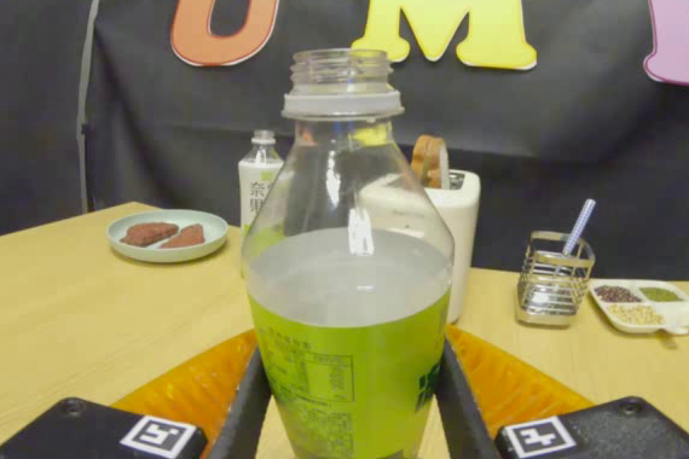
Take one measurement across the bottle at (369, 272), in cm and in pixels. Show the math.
Actual size ≈ 5.7 cm
Endpoints: (244, 265), (450, 277)
Size in the image = √((450 - 244)² + (277 - 265)²) = 206 px
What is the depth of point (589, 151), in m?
0.58
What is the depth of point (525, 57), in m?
0.60
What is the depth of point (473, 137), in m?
0.64
